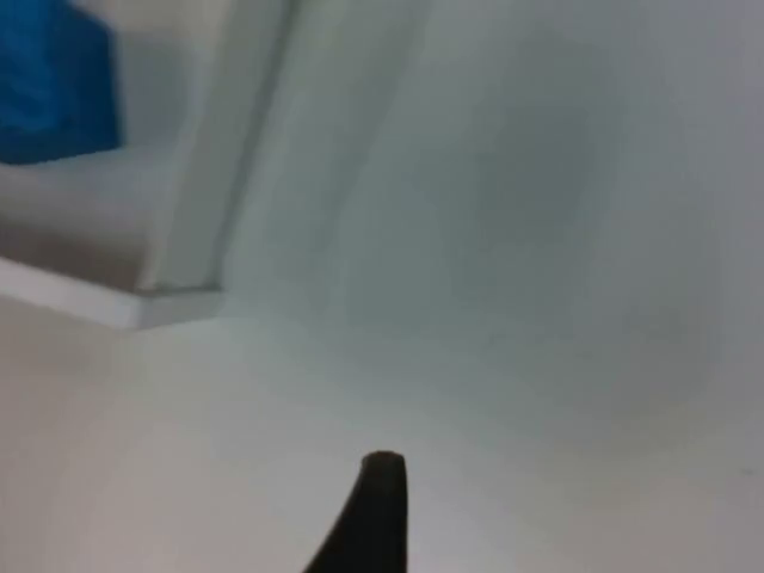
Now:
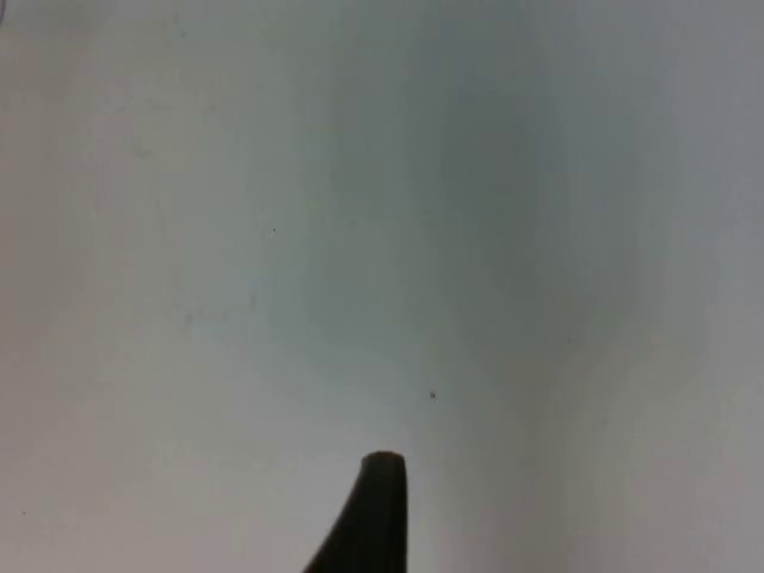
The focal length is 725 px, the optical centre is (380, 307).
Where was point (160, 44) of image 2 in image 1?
[474, 42]
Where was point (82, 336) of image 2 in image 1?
[349, 334]
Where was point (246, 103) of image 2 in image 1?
[557, 115]
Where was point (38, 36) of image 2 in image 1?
[348, 16]
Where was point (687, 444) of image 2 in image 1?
out of view
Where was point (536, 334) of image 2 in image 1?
out of view
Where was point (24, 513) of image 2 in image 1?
[262, 510]
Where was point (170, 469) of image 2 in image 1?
[420, 490]
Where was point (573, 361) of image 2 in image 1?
out of view
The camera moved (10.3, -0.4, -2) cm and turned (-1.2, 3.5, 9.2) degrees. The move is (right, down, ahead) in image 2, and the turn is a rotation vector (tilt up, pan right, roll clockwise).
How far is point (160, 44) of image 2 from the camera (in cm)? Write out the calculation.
Same point in image 1: (474, 42)
Lens distortion: small
With the camera's turn undone = (474, 42) rotated by (1.2, -3.5, -9.2) degrees = (385, 18)
Disparity in x = 385 - 160 = 225 px
Pixels from centre = 385 - 380 = 5 px
Depth = (focal length * move right - pixels from centre * move ahead) / disparity = (725 * 10.3 - 5 * (-2)) / 225 = (7467.5 - (-10)) / 225 = 7477.5 / 225 = 33.2 cm
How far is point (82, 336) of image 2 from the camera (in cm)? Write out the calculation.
Same point in image 1: (349, 334)
Lens distortion: small
With the camera's turn undone = (349, 334) rotated by (1.2, -3.5, -9.2) degrees = (308, 327)
Disparity in x = 308 - 82 = 226 px
Pixels from centre = 308 - 380 = -72 px
Depth = (focal length * move right - pixels from centre * move ahead) / disparity = (725 * 10.3 - (-72) * (-2)) / 226 = (7467.5 - 144) / 226 = 7323.5 / 226 = 32.4 cm
